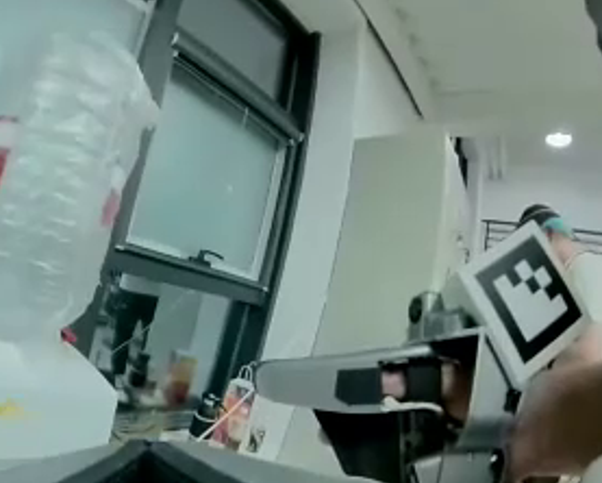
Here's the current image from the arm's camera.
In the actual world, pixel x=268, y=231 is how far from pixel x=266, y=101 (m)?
0.616 metres

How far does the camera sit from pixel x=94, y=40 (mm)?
352 millimetres

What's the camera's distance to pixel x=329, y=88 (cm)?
184.8 centimetres

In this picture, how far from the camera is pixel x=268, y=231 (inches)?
66.1 inches

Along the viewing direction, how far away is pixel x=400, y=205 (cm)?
148.4 centimetres

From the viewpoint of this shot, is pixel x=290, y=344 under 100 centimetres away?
no

